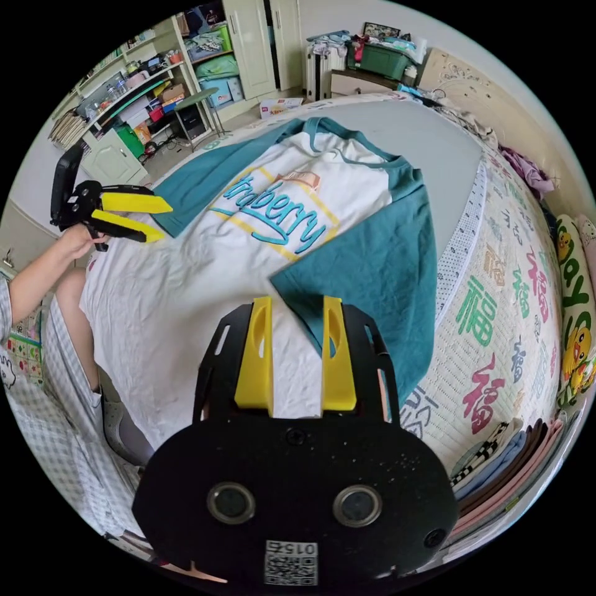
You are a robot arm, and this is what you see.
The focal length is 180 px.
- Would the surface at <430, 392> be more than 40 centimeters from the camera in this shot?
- nope
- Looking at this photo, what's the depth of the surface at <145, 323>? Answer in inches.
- approx. 7.8 inches
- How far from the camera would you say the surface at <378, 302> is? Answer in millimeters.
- approx. 200 millimeters
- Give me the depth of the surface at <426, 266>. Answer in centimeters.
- approx. 20.9 centimeters
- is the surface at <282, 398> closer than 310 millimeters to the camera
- yep
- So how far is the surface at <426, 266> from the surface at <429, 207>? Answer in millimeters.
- approx. 131 millimeters
